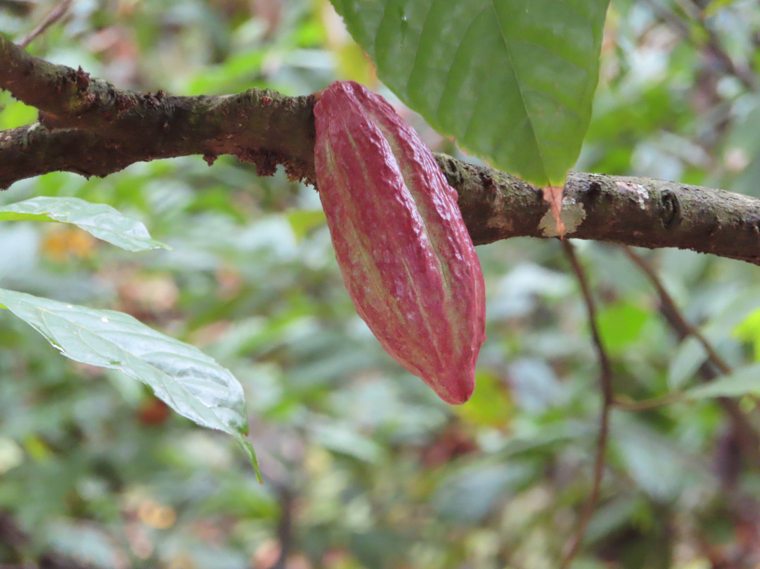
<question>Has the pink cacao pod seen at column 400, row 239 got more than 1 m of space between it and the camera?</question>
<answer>No</answer>
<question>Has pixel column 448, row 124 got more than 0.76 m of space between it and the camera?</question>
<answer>No</answer>
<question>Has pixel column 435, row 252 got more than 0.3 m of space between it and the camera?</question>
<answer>Yes</answer>
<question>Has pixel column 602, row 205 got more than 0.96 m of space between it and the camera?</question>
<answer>No</answer>
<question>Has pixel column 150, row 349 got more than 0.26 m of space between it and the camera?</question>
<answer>Yes</answer>
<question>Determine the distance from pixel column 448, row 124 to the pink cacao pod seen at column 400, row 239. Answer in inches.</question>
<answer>2.4 in</answer>
